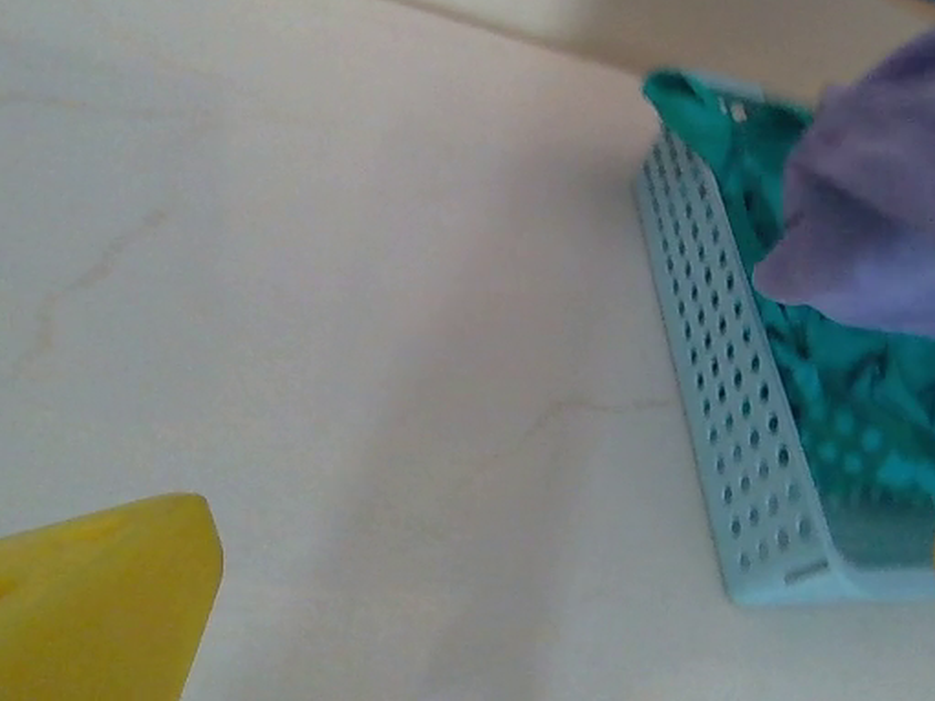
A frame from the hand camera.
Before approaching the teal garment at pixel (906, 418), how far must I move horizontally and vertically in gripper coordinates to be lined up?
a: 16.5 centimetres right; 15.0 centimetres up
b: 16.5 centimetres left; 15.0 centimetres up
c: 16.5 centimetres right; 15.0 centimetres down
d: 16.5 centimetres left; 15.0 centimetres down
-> c
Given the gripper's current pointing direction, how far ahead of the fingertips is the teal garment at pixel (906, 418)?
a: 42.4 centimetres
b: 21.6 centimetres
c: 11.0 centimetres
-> b
